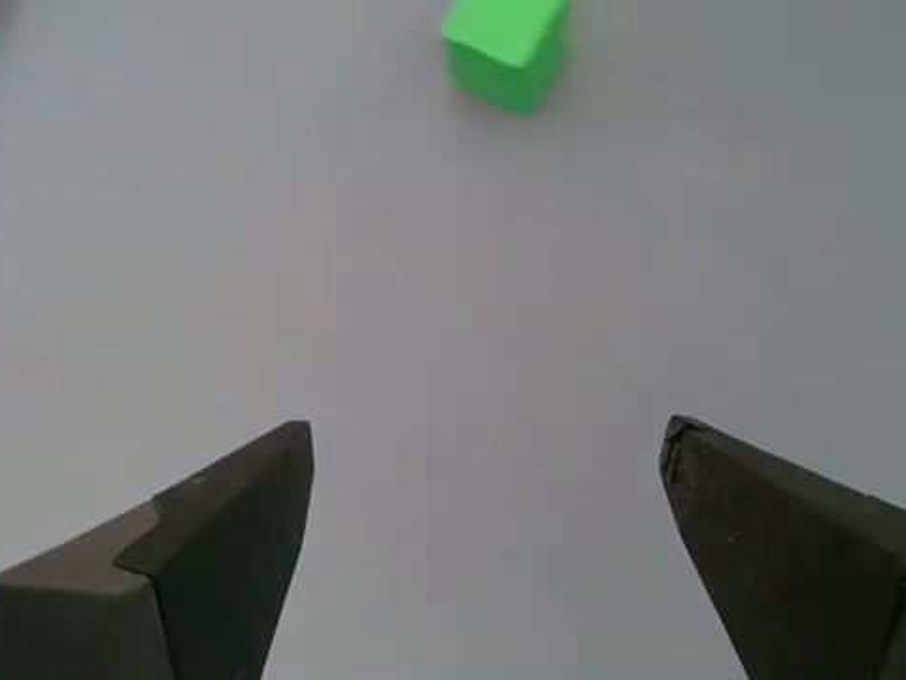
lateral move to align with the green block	Right by 11 mm
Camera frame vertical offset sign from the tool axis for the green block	Up
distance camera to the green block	182 mm
